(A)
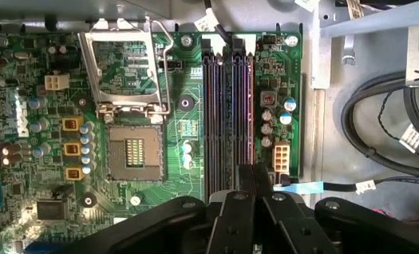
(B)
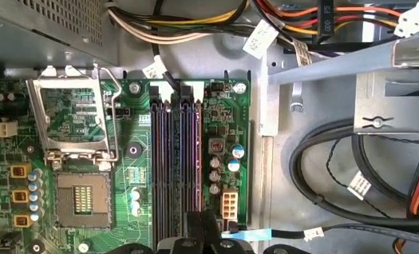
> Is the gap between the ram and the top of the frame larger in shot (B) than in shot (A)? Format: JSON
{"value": "yes"}
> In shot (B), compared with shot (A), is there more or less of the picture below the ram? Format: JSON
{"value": "less"}
